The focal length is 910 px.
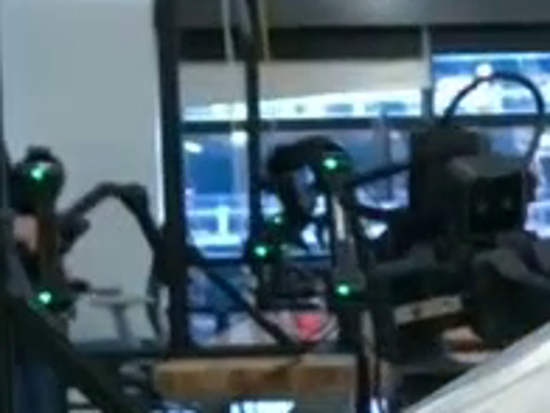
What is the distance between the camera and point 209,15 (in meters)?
4.140

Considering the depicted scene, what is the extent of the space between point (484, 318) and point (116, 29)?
3.439 meters

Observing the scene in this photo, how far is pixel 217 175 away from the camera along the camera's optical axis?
12.795 ft

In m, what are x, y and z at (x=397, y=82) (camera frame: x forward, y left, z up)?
(4.205, -0.563, 0.563)

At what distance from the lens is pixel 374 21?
426.2 centimetres

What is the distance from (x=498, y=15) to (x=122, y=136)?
1751mm

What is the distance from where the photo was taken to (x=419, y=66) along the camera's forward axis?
418.4 centimetres

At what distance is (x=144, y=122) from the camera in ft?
12.324

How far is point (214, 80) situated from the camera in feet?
13.635

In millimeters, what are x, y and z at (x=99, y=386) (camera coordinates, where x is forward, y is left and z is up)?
(764, 136, -144)

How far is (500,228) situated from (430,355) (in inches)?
3.82

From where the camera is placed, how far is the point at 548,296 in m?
0.499

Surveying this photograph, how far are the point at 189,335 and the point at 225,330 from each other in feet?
0.260

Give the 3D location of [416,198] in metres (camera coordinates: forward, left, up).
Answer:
(0.611, -0.095, 0.006)

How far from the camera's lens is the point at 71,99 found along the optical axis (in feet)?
12.522

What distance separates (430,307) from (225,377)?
49.06 inches

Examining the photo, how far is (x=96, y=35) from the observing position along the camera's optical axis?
3.819 m
